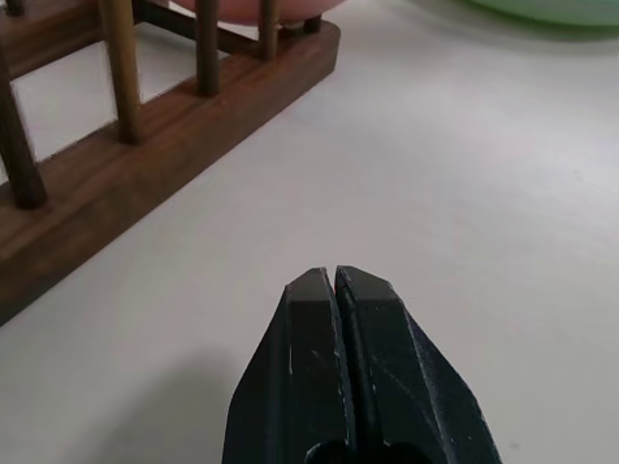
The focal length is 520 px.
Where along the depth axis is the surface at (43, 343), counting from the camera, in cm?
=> The surface at (43, 343) is at a depth of 12.4 centimetres.
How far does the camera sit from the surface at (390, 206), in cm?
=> In this image, the depth of the surface at (390, 206) is roughly 17.9 centimetres.
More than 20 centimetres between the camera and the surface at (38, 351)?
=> no
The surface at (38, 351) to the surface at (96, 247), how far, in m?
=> The surface at (38, 351) and the surface at (96, 247) are 0.035 metres apart.
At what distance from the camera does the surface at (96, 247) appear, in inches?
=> In camera coordinates, the surface at (96, 247) has a depth of 5.7 inches.
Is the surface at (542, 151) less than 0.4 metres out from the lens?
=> yes
